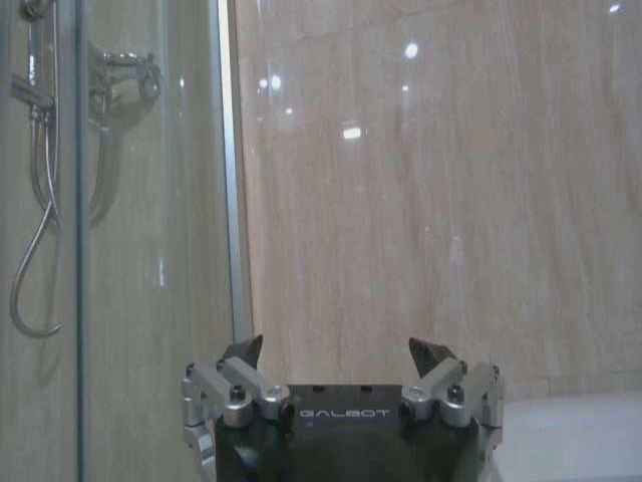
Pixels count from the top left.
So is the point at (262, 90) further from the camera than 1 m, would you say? No.
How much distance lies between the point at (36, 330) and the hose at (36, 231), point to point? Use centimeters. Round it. 7 cm.
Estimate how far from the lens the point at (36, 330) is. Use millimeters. 310 mm.
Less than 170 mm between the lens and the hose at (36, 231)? No.
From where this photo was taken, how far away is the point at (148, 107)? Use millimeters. 511 mm.
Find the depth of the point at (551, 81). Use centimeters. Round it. 66 cm.
